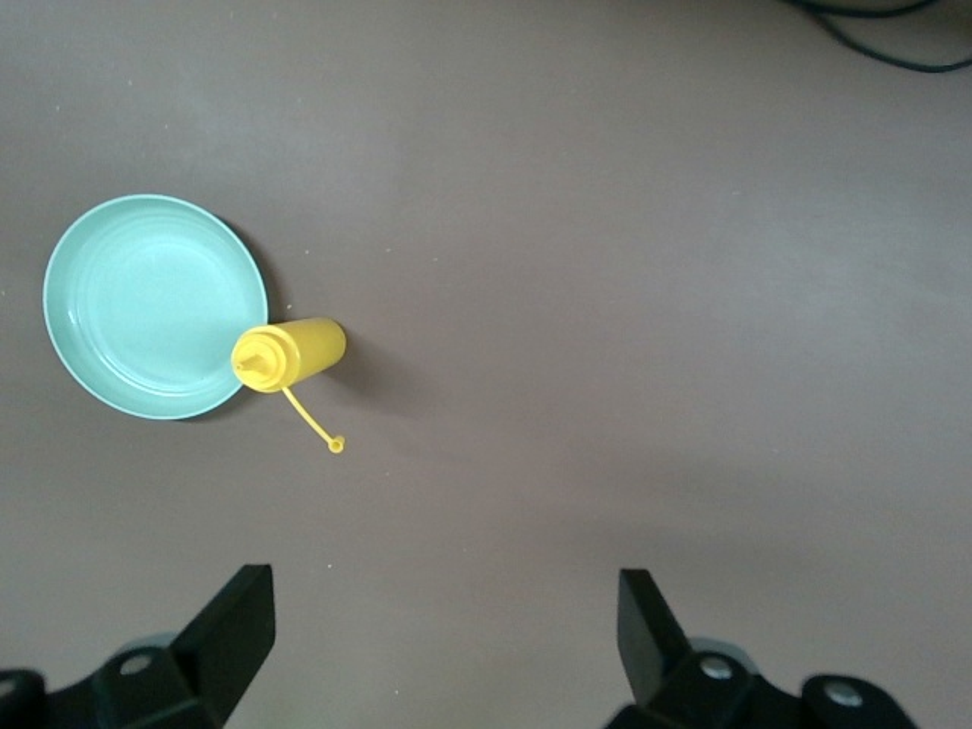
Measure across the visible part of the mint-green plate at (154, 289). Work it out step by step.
Physical size ≈ 19.7 cm
Opposite edges: (110, 404), (194, 205)
Size in the image = √((194 − 110)² + (404 − 205)²) = 216 px
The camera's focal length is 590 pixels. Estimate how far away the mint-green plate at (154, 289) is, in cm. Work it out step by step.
Distance = focal length × physical size ÷ size in the image = 590 × 19.7 ÷ 216 = 53.8 cm
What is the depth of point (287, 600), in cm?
58.4
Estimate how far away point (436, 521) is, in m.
0.570
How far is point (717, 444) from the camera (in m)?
0.557
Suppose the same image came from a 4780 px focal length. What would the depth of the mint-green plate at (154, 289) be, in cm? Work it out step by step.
Distance = focal length × physical size ÷ size in the image = 4780 × 19.7 ÷ 216 = 436.0 cm
